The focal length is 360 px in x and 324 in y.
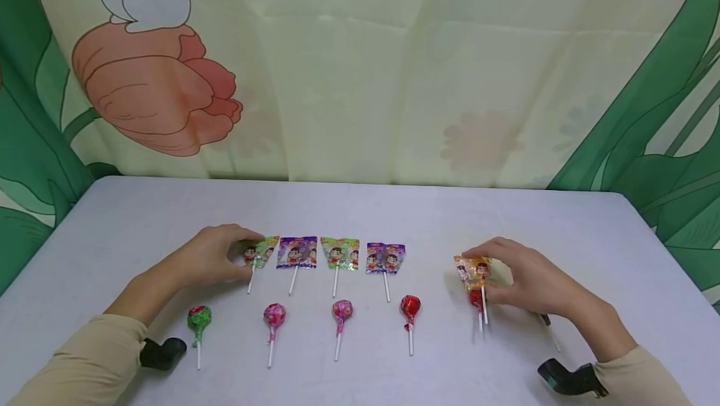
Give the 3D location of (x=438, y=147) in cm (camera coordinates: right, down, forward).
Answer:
(14.2, -11.0, 63.3)

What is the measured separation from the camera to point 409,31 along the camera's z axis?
467 millimetres

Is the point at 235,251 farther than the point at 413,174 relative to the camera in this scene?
No

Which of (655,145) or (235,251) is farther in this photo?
(655,145)

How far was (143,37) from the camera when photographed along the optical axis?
478 mm

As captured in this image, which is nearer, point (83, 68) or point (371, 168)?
point (83, 68)

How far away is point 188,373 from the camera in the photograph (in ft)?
1.422

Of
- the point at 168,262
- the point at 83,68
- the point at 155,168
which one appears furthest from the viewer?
the point at 155,168

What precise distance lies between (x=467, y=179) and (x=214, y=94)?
479 millimetres

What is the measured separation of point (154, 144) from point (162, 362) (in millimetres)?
380

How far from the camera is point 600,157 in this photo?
0.642 meters

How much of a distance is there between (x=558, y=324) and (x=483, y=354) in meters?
0.123

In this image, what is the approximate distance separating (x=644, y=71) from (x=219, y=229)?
2.216 feet

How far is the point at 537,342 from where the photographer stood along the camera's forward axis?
47.1 centimetres

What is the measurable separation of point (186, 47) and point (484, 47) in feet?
1.388

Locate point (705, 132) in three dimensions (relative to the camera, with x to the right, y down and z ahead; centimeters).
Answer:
(59.3, -13.3, 57.2)

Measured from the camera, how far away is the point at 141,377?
42.7cm

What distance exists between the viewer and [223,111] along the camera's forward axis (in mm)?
591

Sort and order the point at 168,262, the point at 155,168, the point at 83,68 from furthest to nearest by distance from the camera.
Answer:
the point at 155,168 > the point at 83,68 > the point at 168,262

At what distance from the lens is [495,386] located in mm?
432

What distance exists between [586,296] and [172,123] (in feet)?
2.084

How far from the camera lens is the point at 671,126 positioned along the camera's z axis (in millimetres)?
645

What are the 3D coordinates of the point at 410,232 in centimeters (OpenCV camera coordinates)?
(8.6, 5.5, 60.0)
